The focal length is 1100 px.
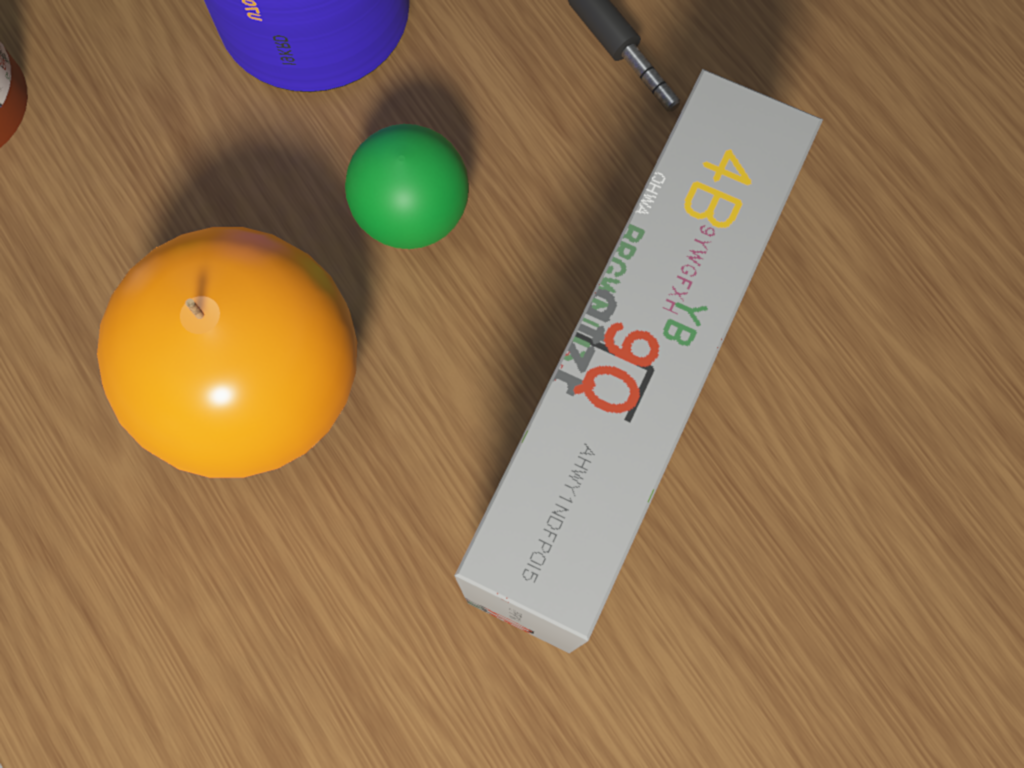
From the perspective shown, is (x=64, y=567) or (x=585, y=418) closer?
(x=585, y=418)

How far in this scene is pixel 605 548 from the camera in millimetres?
279

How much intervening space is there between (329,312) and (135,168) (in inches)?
4.95

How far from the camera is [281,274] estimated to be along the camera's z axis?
1.073 feet

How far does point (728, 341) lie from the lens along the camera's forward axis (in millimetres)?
391

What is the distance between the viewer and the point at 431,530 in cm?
37.3

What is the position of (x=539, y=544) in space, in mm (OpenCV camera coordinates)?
(7, 41, 279)

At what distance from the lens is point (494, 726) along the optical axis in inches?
14.00

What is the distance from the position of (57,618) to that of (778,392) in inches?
10.05

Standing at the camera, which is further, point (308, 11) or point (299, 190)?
point (299, 190)

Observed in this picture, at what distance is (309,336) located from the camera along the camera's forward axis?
1.069 ft

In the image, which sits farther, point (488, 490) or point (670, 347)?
point (488, 490)

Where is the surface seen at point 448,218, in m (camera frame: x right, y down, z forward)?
(-0.022, -0.056, 0.374)

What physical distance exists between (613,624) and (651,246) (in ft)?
0.437

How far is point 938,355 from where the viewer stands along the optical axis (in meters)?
0.389

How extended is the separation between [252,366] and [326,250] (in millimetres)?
94

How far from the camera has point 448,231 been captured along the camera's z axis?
1.250ft
